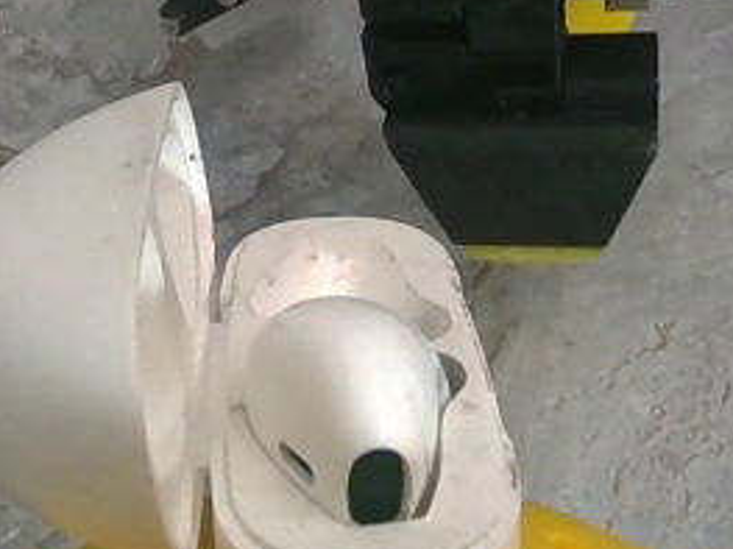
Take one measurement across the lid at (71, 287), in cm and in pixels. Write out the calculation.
Actual span ≈ 2.9 cm
Endpoints: (62, 532), (78, 117)
Apparent span = √((78 - 62)² + (532 - 117)²) = 415 px
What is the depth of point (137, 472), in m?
0.061
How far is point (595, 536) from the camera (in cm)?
7.9
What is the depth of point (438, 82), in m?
0.244
